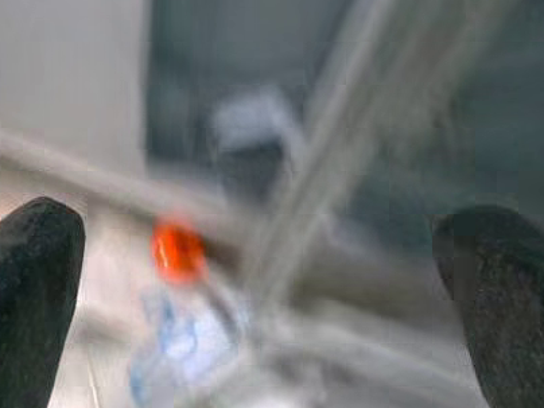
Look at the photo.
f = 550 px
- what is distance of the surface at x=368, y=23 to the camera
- 14.9 inches
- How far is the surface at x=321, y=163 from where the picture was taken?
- 19.6 inches
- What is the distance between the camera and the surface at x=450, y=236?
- 3.9 inches
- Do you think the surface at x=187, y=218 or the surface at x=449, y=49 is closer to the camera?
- the surface at x=449, y=49
